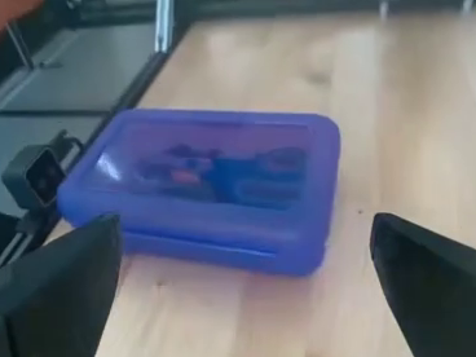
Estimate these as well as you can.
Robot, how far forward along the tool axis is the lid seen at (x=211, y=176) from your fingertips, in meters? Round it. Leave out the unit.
0.25

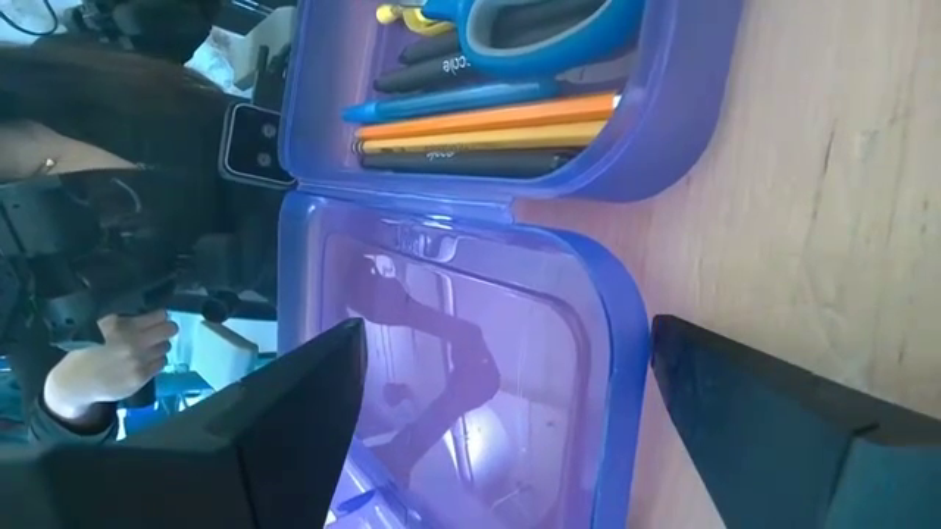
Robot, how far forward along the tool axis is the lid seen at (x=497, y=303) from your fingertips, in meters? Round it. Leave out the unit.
0.04

